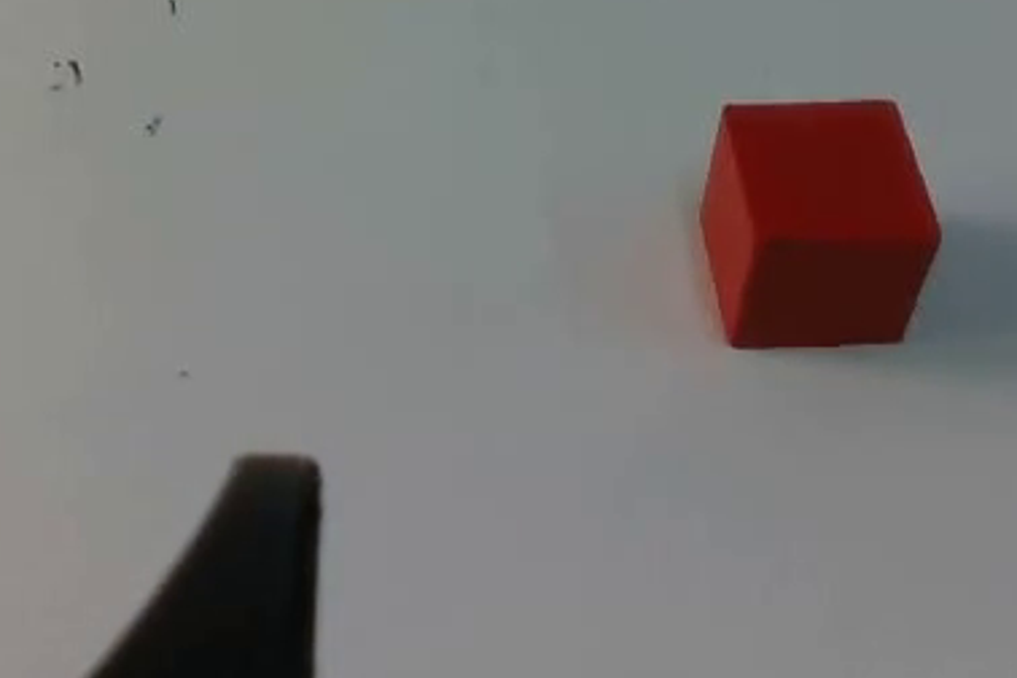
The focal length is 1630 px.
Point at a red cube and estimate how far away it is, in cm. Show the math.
Location: (819, 219)
Opposite edges: (817, 104), (823, 346)
Size in pixels = √((823 − 817)² + (346 − 104)²) = 242 px
True size ≈ 6.8 cm
Depth = focal length × true size / size in pixels = 1630 × 6.8 / 242 = 45.8 cm
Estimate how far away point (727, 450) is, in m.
0.442
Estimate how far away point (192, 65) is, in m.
0.541
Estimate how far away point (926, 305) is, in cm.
47.3
